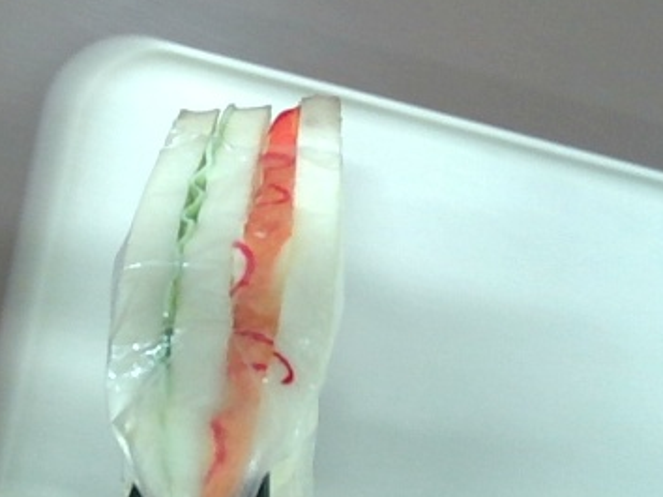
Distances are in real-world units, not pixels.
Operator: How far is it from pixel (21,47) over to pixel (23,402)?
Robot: Approx. 13.4 cm.
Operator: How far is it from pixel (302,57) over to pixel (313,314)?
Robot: Approx. 15.3 cm.
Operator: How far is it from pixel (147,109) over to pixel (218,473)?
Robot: Approx. 17.3 cm.
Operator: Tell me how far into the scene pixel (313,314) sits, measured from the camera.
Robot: Approx. 14.6 cm.
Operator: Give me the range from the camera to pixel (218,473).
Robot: Approx. 12.6 cm.
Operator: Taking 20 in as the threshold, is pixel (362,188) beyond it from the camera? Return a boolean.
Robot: False
